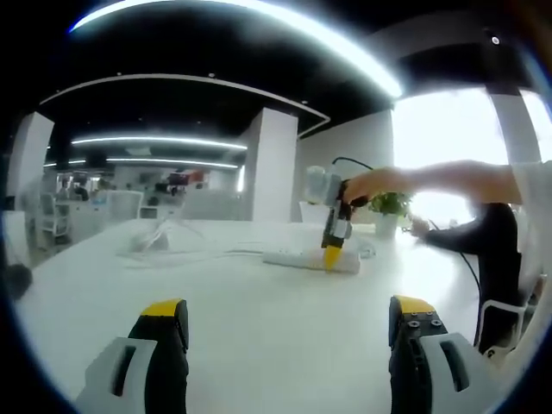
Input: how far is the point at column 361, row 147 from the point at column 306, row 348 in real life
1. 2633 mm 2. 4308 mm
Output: 1
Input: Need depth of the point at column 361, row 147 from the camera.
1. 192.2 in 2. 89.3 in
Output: 2
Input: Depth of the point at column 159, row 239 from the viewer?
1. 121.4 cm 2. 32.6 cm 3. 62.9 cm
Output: 2
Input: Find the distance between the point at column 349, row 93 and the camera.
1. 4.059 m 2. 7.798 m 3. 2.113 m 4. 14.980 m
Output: 3
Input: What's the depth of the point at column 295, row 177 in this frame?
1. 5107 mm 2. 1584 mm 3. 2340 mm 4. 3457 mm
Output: 4
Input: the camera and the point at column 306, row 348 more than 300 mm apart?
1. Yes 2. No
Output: 2
